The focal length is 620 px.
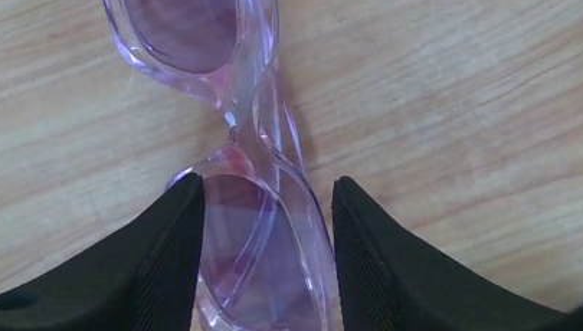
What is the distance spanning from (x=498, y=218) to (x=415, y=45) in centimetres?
5.5

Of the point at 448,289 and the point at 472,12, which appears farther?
the point at 472,12

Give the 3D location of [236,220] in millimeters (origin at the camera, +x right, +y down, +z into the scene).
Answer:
(-15, 15, 168)

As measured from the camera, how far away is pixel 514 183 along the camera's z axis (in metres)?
0.18

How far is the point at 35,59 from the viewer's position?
0.16m

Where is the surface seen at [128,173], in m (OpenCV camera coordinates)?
(-0.046, 0.002, 0.173)

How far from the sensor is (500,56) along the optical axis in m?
0.16

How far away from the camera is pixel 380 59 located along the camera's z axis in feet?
0.54

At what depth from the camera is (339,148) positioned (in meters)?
0.17

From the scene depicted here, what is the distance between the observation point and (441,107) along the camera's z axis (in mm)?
168

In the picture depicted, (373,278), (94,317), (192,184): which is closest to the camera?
(94,317)

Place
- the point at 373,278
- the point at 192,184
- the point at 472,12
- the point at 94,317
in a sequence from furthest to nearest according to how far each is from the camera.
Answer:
the point at 472,12 → the point at 192,184 → the point at 373,278 → the point at 94,317

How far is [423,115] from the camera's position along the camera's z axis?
169 millimetres

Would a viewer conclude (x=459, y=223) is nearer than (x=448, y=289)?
No

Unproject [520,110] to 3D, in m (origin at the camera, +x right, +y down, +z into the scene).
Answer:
(0.061, -0.015, 0.169)

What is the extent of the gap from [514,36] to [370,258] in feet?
0.31

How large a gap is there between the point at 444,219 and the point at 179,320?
9.3 centimetres

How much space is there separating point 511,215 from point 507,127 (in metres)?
0.03

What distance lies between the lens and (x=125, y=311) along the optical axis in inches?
2.86

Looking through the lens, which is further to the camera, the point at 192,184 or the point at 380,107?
the point at 380,107

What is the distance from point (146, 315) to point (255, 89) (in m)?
0.09

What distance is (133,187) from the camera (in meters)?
0.17

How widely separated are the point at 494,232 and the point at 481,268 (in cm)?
1.2
